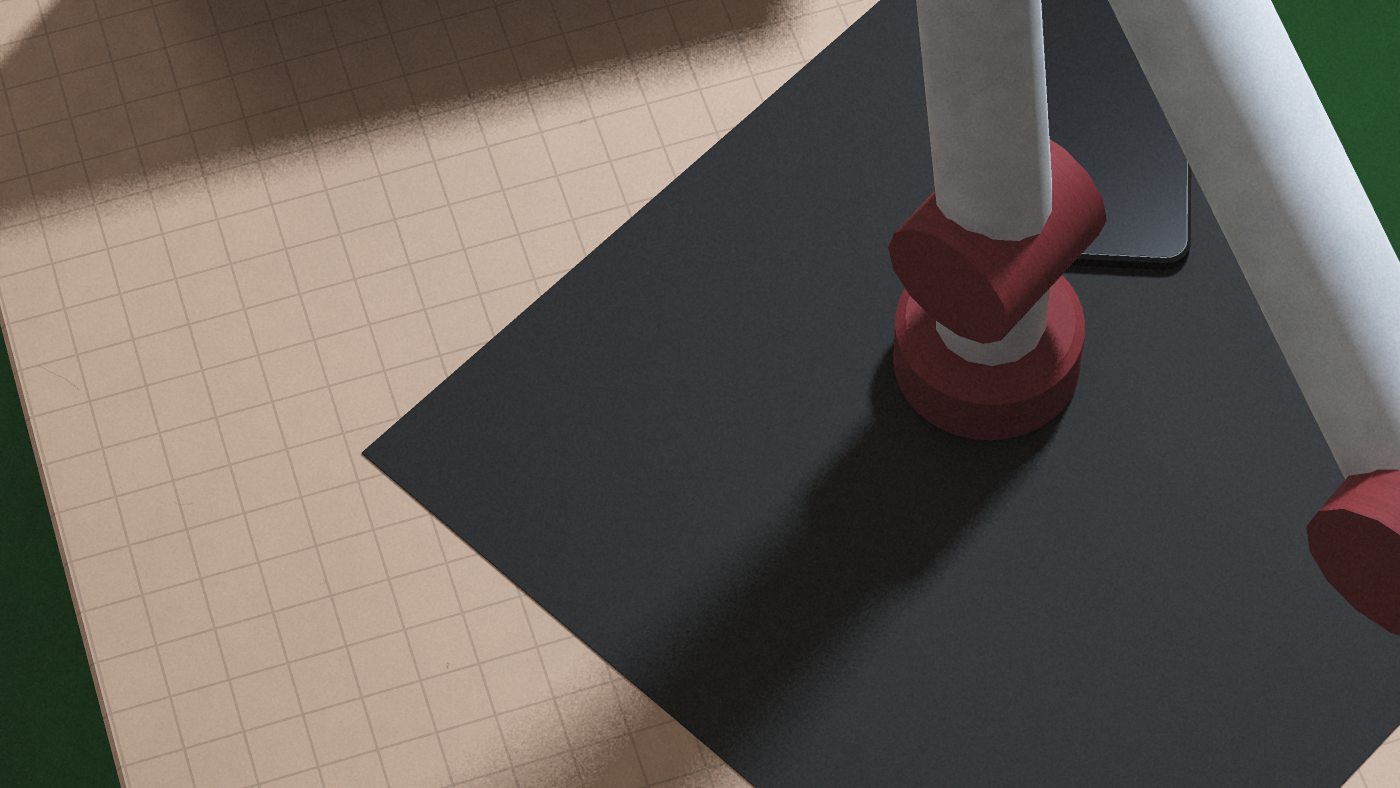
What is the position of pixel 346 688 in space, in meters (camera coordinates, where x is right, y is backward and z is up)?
(-0.136, -1.451, -0.113)

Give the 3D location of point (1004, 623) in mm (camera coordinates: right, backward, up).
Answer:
(118, -1458, -89)

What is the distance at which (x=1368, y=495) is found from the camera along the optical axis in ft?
3.76

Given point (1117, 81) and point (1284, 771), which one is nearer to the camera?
point (1284, 771)

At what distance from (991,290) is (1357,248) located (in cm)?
27.7

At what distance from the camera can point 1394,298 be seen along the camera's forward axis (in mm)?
1149

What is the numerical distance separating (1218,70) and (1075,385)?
1.243ft

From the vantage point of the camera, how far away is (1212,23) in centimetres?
113.7

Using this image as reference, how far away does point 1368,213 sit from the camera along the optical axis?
1.15 metres

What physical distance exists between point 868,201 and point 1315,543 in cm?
42.8

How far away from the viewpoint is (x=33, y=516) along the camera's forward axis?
2.48 metres

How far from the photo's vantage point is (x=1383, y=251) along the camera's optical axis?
115.2cm

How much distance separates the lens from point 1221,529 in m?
1.48

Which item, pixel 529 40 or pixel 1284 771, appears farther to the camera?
pixel 529 40

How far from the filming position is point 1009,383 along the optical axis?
1474 mm

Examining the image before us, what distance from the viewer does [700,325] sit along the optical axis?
1533 mm

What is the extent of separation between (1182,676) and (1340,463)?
29.0 cm

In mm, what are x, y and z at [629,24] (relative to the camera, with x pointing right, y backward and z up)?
(-30, -1615, 158)

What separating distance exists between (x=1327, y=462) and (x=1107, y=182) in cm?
15.3

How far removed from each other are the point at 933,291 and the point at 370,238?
0.846ft

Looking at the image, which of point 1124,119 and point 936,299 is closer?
point 936,299
